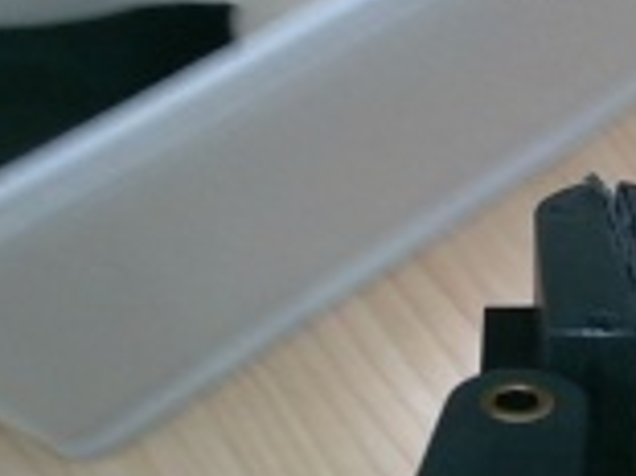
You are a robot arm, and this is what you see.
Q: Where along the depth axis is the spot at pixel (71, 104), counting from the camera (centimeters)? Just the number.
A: 27.2
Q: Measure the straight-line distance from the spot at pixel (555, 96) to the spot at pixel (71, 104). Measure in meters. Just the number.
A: 0.140
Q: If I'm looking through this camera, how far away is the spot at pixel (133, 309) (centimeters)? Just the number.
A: 24.3
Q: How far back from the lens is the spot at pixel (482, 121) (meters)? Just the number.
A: 0.259
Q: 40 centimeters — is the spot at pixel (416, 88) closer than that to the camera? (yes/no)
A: Yes.
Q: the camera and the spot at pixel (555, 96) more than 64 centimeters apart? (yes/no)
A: No.
